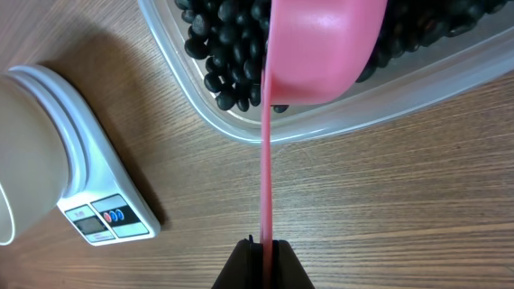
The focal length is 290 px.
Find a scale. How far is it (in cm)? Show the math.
Position in the image: (102, 206)
Edge pixels: (18, 66), (124, 241)
Size in the image = √((124 - 18)² + (241 - 66)²) = 205 px
Real size ≈ 21.5 cm
Depth = focal length × real size / size in the image = 290 × 21.5 / 205 = 30.4 cm
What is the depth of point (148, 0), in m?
0.131
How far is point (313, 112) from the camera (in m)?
0.126
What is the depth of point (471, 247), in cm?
18.5
